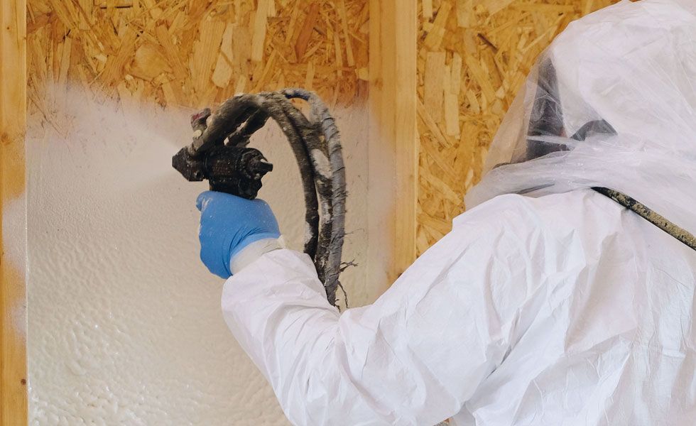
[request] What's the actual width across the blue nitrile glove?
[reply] around 100 millimetres
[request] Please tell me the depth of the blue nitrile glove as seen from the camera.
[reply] around 1196 millimetres
